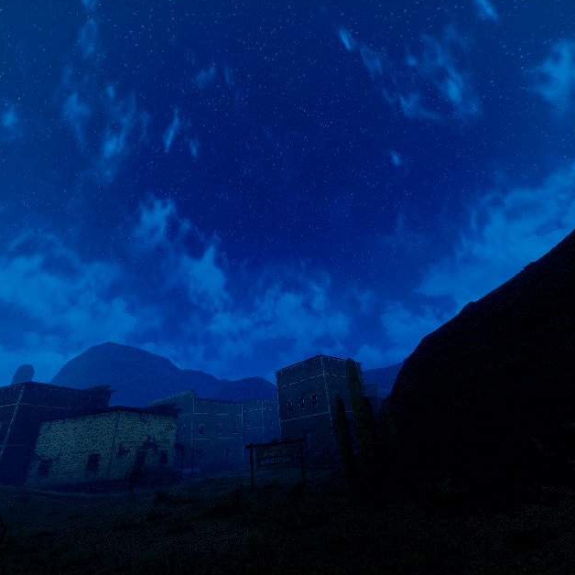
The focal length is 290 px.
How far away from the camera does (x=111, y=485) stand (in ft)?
90.6

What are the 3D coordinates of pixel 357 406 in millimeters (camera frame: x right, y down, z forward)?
(2054, 3492, 8575)

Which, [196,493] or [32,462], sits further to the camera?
[32,462]

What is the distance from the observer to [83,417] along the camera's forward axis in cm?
3096

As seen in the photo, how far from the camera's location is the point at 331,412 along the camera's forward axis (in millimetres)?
31543

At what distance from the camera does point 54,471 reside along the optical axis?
29.1 meters

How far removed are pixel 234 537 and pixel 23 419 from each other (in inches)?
1490

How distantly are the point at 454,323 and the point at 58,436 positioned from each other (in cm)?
3893

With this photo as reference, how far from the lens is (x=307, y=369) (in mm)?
35389

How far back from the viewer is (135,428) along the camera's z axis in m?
31.6

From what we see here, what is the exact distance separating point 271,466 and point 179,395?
142ft

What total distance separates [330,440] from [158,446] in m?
20.3

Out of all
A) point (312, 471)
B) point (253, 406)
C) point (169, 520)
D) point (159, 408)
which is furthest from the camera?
point (253, 406)

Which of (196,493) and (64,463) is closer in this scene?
(196,493)

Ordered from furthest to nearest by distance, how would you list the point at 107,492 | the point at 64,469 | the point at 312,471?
the point at 64,469 > the point at 107,492 > the point at 312,471

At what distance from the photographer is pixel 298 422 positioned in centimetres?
3400

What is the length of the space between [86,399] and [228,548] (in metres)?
43.0

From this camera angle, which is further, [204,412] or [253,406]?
[253,406]

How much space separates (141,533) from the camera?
8502mm

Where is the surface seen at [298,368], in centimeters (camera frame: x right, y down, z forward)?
(133, 1019, 3651)

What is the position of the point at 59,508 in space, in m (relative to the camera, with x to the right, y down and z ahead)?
(-12.47, 12.11, 15.94)

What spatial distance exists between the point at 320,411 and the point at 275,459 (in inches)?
687

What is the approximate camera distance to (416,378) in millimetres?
11356
